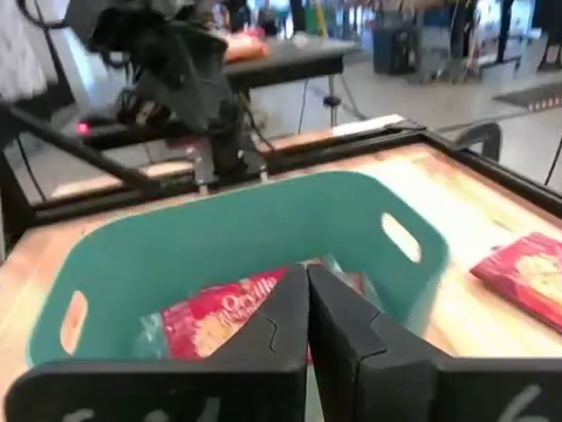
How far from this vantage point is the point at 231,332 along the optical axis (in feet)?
0.980

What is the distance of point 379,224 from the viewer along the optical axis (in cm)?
33.8

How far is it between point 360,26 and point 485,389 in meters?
5.426

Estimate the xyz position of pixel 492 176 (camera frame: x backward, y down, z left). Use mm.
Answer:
(-560, -51, -310)

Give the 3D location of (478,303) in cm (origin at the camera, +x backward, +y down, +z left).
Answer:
(-35.8, 8.7, -18.6)

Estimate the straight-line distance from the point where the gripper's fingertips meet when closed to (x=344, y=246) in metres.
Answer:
0.275

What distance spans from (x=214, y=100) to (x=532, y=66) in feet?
16.049

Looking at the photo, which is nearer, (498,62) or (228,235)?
(228,235)

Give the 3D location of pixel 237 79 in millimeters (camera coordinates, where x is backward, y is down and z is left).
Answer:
(-887, -309, 104)

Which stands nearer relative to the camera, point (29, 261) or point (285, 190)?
point (285, 190)

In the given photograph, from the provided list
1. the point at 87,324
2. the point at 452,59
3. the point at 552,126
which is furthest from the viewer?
the point at 452,59

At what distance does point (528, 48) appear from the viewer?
4.485 m

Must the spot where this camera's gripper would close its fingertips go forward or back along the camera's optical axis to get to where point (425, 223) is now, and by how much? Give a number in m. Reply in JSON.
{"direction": "forward", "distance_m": 0.160}

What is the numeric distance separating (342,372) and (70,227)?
25.60 inches

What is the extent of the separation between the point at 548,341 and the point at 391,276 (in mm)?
135

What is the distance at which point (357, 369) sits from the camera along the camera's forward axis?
6.2 cm

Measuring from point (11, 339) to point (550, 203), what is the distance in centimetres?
64.4

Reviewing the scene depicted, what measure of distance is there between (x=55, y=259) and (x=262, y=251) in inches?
13.59

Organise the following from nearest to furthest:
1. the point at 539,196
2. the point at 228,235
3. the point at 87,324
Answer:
the point at 87,324 → the point at 228,235 → the point at 539,196

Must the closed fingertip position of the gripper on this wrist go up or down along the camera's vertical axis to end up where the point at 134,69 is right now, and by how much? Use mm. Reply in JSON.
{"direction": "up", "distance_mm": 165}

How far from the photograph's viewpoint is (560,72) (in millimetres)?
3757

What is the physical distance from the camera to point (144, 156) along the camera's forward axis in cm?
88.0

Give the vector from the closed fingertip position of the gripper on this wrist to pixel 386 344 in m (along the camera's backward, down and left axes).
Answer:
(0.047, 0.003, -0.009)

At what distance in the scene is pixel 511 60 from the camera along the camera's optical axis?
4388 mm

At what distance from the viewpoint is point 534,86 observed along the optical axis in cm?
350.9

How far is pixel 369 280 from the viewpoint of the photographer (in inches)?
14.05

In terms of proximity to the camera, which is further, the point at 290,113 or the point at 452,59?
the point at 452,59
